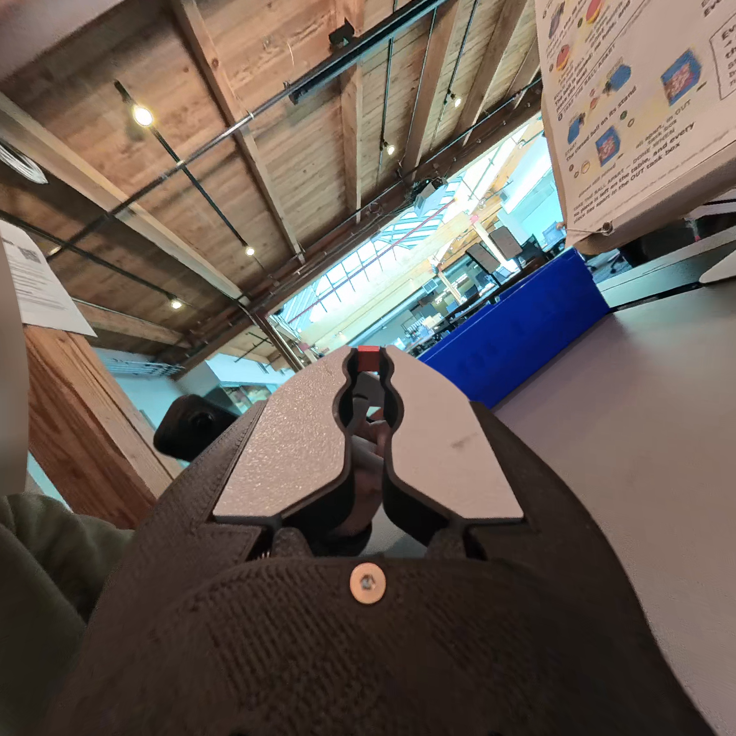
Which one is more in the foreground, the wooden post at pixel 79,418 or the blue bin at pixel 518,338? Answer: The blue bin
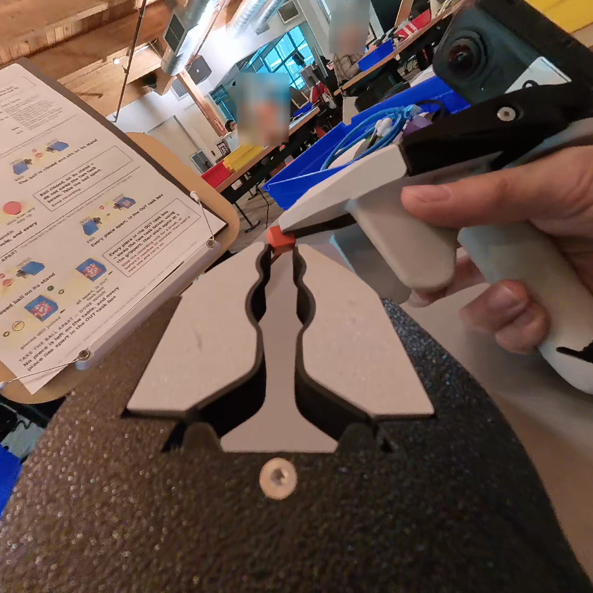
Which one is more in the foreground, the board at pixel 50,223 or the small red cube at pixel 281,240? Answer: The small red cube
